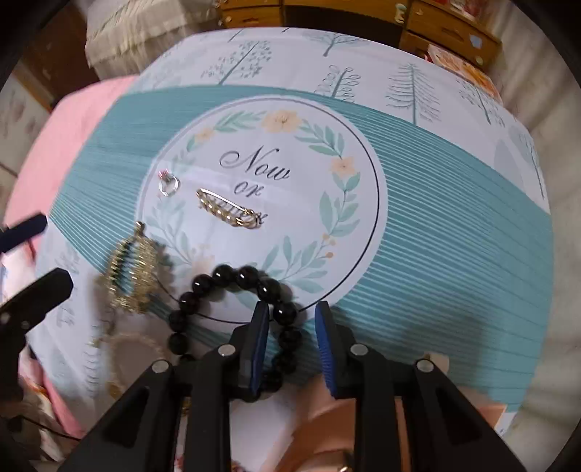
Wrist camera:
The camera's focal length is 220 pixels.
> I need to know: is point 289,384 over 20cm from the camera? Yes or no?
no
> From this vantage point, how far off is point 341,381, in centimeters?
6.6
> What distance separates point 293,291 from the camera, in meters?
0.136
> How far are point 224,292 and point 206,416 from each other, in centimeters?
9.8
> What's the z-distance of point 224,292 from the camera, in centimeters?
13.9
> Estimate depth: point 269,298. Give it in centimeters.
12.8
